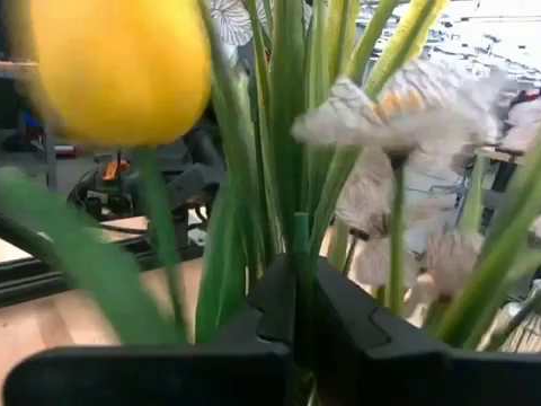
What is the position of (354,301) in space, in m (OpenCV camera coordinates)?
(0.017, 0.020, 0.073)

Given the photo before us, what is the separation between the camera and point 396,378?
4.6 cm

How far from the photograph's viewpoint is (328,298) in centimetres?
7.5

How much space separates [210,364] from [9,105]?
3.469 metres

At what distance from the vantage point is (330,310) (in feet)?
0.237

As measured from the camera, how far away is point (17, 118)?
110.29 inches

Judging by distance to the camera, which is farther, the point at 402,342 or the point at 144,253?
the point at 144,253

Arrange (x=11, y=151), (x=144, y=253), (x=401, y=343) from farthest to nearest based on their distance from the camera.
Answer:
(x=11, y=151)
(x=144, y=253)
(x=401, y=343)

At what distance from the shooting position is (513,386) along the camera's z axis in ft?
0.112

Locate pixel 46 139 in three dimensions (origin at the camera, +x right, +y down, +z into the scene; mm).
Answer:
(-1398, -399, 2218)

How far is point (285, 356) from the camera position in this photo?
3.4 centimetres

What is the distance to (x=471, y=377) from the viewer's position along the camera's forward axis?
0.111 feet

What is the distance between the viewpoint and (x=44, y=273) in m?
0.439

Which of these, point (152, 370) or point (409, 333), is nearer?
point (152, 370)

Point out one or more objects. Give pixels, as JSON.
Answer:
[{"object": "yellow tulip", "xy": [118, 68]}]

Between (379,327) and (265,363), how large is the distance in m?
0.036

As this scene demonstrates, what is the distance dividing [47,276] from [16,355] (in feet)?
0.366

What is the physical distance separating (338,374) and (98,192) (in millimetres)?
1769
